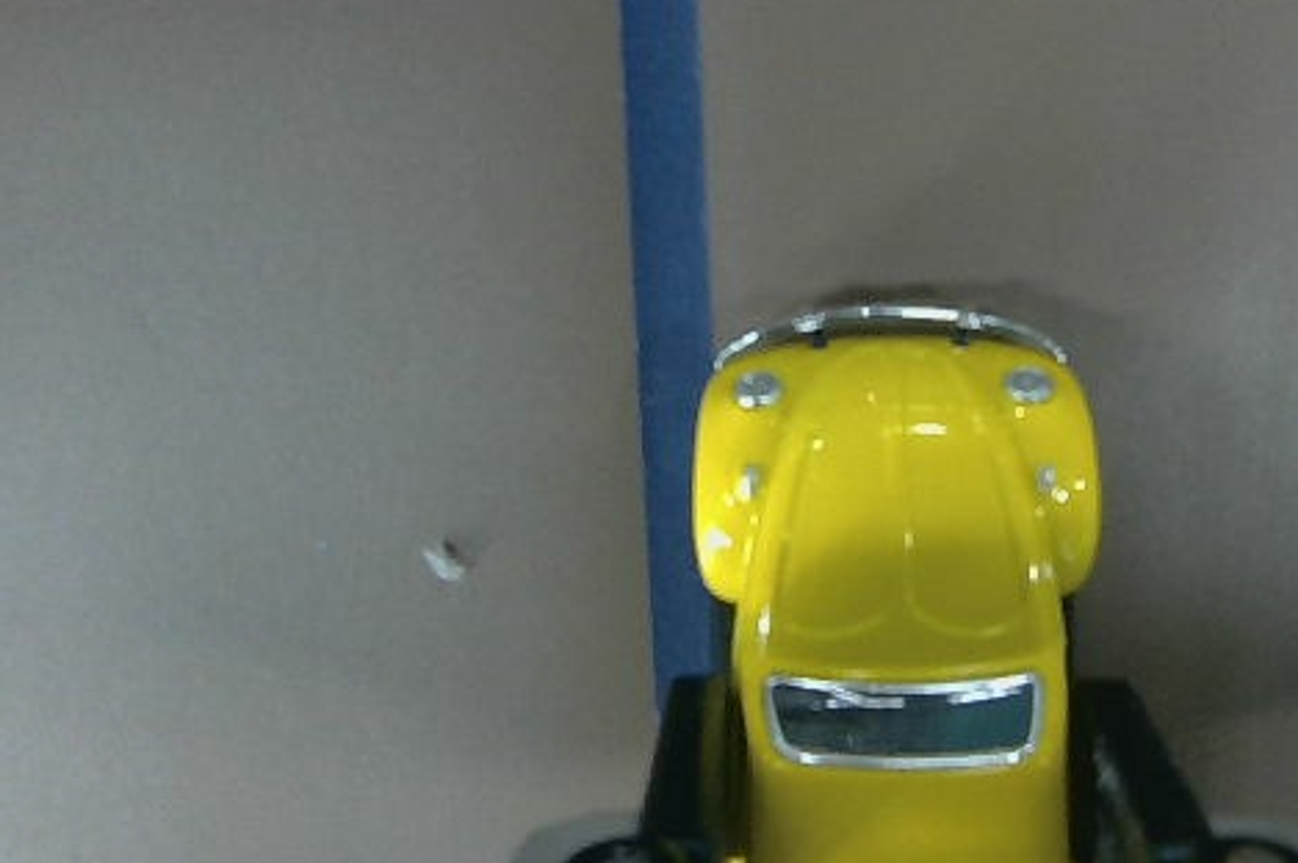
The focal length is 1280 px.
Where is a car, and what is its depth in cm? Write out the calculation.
Location: (892, 455)
Endpoints: (732, 629), (1066, 629)
Size in the image = 1066 - 732 = 334 px
Physical size ≈ 3.6 cm
Depth = focal length * physical size / size in the image = 1280 * 3.6 / 334 = 13.8 cm
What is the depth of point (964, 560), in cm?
13.9
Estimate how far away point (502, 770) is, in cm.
17.5
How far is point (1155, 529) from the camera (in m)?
0.17
